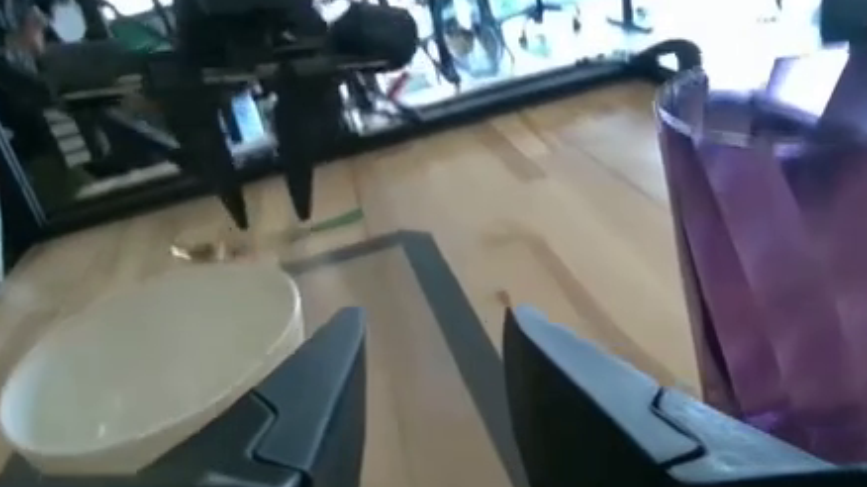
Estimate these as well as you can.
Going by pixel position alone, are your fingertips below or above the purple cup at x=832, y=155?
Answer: Below.
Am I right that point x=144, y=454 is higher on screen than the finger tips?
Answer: No.
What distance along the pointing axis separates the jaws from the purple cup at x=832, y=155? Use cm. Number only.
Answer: 5.6
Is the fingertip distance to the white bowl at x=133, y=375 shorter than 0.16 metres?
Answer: No.
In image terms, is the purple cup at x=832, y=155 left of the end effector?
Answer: No.
